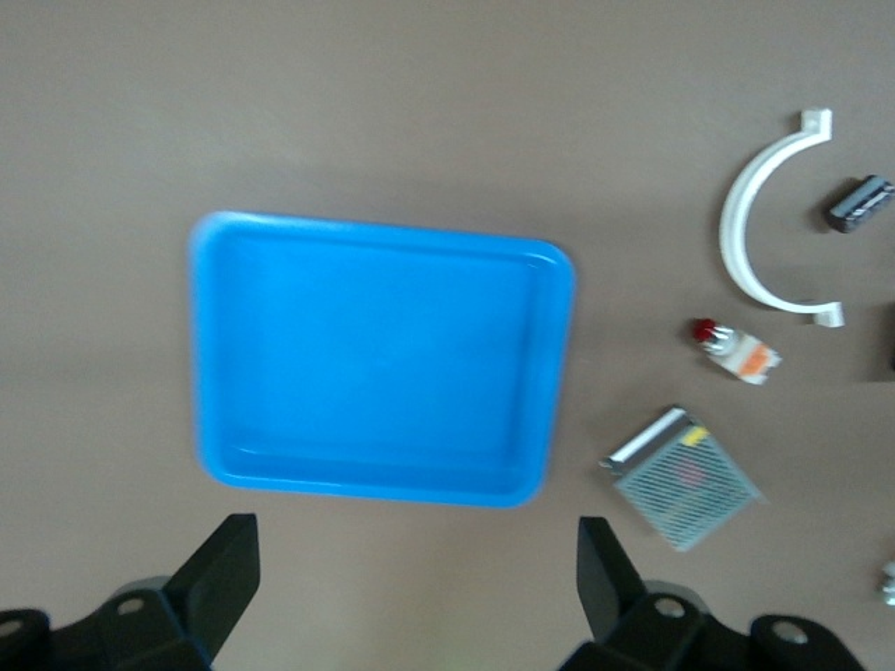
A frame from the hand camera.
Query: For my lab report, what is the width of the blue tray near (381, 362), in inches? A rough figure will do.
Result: 13 in
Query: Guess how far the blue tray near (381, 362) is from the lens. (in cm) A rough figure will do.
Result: 52 cm
